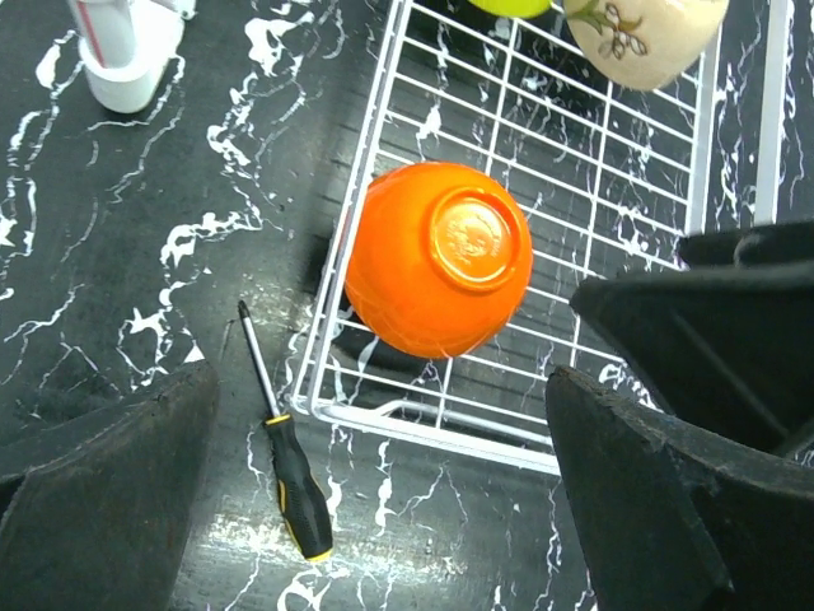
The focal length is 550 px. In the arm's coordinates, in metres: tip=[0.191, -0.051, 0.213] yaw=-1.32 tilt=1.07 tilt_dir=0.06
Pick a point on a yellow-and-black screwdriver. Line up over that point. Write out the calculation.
Yellow-and-black screwdriver: pixel (303, 508)
Spot straight below the gripper: (275, 387)
Error right in the image ~ 0.015 m
Error up in the image ~ -0.068 m
Image right, in the arm's axes = (cos(yaw), sin(yaw)) = (cos(-1.32), sin(-1.32)) = (0.248, -0.969)
Image up, in the arm's axes = (-sin(yaw), cos(yaw)) = (0.969, 0.248)
Move = error right * image right + error up * image up = 0.015 * (0.248, -0.969) + (-0.068) * (0.969, 0.248) = (-0.062, -0.031) m
New position = tip + move = (0.191, -0.051) + (-0.062, -0.031) = (0.129, -0.082) m
Length of the move = sqrt((-0.062)**2 + (-0.031)**2) = 0.069 m
Lined up already (within 0.02 m)? 0.069 >= 0.02, so no
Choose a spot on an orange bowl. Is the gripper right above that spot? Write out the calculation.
Orange bowl: pixel (441, 257)
Spot straight below the gripper: (275, 387)
Error right in the image ~ 0.065 m
Error up in the image ~ 0.063 m
Image right, in the arm's axes = (cos(yaw), sin(yaw)) = (cos(-1.32), sin(-1.32)) = (0.248, -0.969)
Image up, in the arm's axes = (-sin(yaw), cos(yaw)) = (0.969, 0.248)
Move = error right * image right + error up * image up = 0.065 * (0.248, -0.969) + 0.063 * (0.969, 0.248) = (0.077, -0.047) m
New position = tip + move = (0.191, -0.051) + (0.077, -0.047) = (0.268, -0.098) m
Length of the move = sqrt(0.077**2 + (-0.047)**2) = 0.090 m
Lined up (within 0.02 m)? 0.090 >= 0.02, so no
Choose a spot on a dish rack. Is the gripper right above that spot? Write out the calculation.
Dish rack: pixel (491, 98)
Spot straight below the gripper: (275, 387)
Error right in the image ~ 0.152 m
Error up in the image ~ 0.218 m
Image right, in the arm's axes = (cos(yaw), sin(yaw)) = (cos(-1.32), sin(-1.32)) = (0.248, -0.969)
Image up, in the arm's axes = (-sin(yaw), cos(yaw)) = (0.969, 0.248)
Move = error right * image right + error up * image up = 0.152 * (0.248, -0.969) + 0.218 * (0.969, 0.248) = (0.249, -0.093) m
New position = tip + move = (0.191, -0.051) + (0.249, -0.093) = (0.440, -0.144) m
Length of the move = sqrt(0.249**2 + (-0.093)**2) = 0.266 m
Lined up (within 0.02 m)? 0.266 >= 0.02, so no
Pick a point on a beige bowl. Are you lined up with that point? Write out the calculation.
Beige bowl: pixel (640, 37)
Spot straight below the gripper: (275, 387)
Error right in the image ~ 0.219 m
Error up in the image ~ 0.232 m
Image right, in the arm's axes = (cos(yaw), sin(yaw)) = (cos(-1.32), sin(-1.32)) = (0.248, -0.969)
Image up, in the arm's axes = (-sin(yaw), cos(yaw)) = (0.969, 0.248)
Move = error right * image right + error up * image up = 0.219 * (0.248, -0.969) + 0.232 * (0.969, 0.248) = (0.279, -0.155) m
New position = tip + move = (0.191, -0.051) + (0.279, -0.155) = (0.470, -0.206) m
Length of the move = sqrt(0.279**2 + (-0.155)**2) = 0.319 m
Lined up (within 0.02 m)? 0.319 >= 0.02, so no
